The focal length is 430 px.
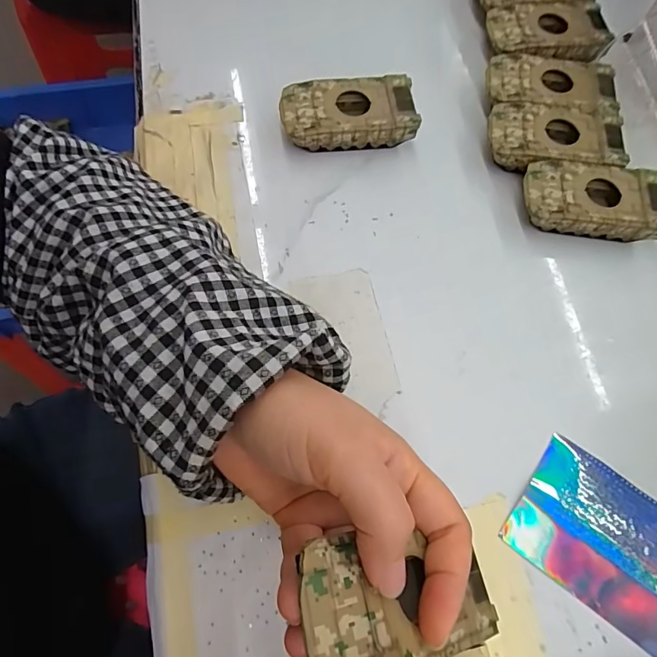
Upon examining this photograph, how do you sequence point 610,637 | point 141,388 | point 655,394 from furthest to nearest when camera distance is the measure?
1. point 655,394
2. point 610,637
3. point 141,388

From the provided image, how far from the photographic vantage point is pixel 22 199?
23.6 centimetres

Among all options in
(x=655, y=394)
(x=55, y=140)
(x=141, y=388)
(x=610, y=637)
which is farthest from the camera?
(x=655, y=394)

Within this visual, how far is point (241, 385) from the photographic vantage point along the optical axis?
0.507 feet

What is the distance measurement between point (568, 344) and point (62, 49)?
4.581 feet

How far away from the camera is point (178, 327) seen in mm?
176

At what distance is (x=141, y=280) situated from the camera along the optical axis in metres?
0.190

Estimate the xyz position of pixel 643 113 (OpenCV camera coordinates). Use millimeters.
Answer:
(254, -172, 369)

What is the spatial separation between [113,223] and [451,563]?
0.748ft

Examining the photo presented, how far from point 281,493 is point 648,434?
23.9cm

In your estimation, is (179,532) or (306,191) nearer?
(179,532)

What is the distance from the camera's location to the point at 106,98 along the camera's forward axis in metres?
0.664

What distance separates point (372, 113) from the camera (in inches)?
12.74

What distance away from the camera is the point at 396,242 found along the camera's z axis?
1.018 feet

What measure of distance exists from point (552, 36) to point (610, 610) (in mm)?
412

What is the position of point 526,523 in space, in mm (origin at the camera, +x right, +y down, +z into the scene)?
(113, 112, 244)

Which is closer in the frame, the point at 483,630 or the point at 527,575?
the point at 483,630

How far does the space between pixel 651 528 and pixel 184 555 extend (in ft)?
0.871

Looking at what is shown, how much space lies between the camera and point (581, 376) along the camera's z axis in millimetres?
286

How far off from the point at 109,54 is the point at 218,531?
4.310 feet

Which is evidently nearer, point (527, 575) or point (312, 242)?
point (527, 575)

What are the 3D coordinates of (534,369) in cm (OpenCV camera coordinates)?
(13.3, 2.7, 28.4)

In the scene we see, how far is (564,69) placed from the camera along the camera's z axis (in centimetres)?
36.0
